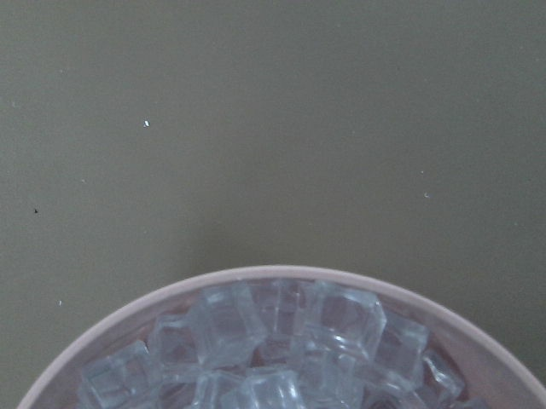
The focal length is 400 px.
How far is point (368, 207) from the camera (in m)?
0.215
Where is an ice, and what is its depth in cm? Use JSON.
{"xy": [345, 319], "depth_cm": 15.0}
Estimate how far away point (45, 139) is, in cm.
22.6
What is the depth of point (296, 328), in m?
0.151
